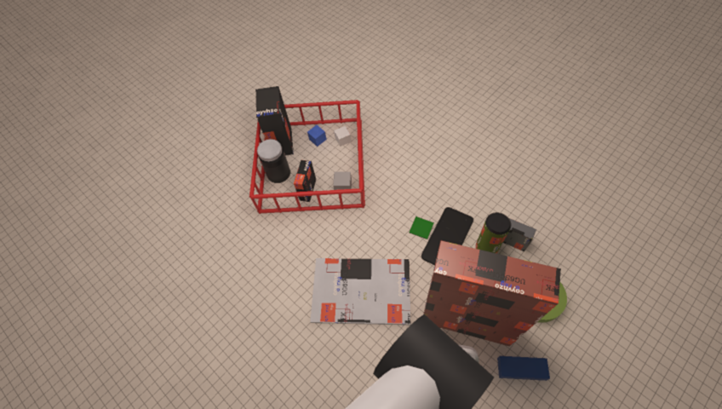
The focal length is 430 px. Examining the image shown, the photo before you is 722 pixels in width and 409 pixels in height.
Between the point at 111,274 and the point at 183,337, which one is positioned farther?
the point at 111,274

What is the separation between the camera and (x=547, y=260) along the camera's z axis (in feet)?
3.30

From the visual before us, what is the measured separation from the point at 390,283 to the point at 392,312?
6.7 centimetres

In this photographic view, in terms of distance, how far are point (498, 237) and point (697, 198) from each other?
1.834ft

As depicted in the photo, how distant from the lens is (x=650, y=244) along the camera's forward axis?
3.315 ft

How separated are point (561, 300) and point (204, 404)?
0.78 metres

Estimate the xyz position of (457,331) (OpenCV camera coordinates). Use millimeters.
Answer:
(206, 270, 927)

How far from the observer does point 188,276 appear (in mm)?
1037

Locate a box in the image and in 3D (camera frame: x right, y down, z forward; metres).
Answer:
(519, 235), at (0.355, 0.069, 0.972)

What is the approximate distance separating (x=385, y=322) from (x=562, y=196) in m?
0.55

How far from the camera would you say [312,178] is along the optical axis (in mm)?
1107

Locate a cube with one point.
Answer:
[342, 135]

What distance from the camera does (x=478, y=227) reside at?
1.06 metres

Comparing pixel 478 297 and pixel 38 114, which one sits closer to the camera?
pixel 478 297

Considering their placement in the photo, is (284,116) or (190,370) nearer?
(190,370)

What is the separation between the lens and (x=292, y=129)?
124.4cm

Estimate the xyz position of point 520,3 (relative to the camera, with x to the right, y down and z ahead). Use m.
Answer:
(0.534, -0.671, 1.455)

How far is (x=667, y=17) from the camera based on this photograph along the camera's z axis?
54.42 inches

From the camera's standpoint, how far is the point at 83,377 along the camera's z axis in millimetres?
935
